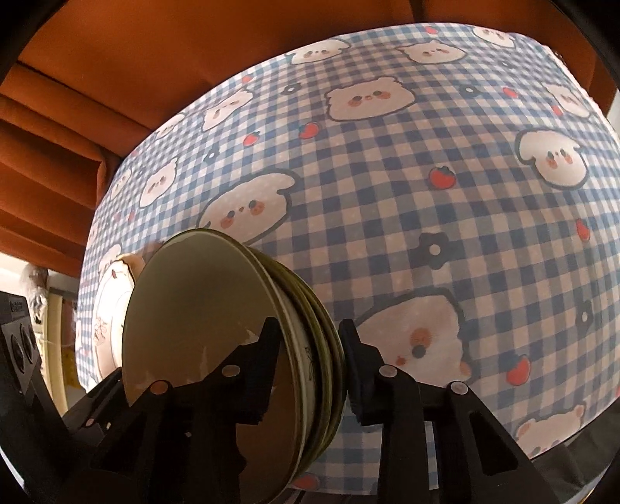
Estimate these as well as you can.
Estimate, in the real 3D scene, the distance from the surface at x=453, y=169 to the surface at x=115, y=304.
40 centimetres
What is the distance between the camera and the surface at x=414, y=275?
16 centimetres
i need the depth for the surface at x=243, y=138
26 centimetres
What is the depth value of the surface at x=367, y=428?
14 centimetres
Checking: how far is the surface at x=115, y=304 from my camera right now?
24 centimetres
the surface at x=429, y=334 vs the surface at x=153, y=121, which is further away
the surface at x=153, y=121
